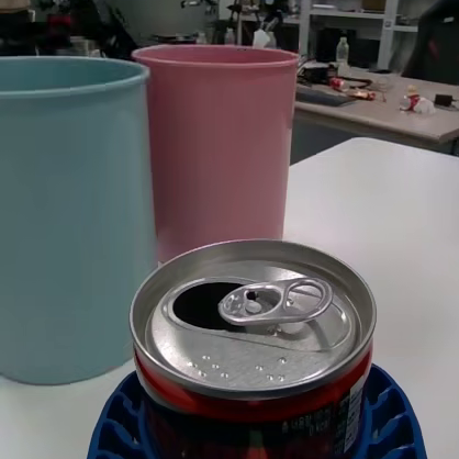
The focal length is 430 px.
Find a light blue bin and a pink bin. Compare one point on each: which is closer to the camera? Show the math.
Light blue bin: pixel (77, 231), depth ≈ 27.9 cm
Pink bin: pixel (220, 141), depth ≈ 38.3 cm
Compare the depths: 27.9 < 38.3
Closer to the camera: light blue bin
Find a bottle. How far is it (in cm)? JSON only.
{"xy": [343, 51], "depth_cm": 235.7}
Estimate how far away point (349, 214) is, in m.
0.618
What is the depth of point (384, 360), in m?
0.367
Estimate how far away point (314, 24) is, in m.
7.181
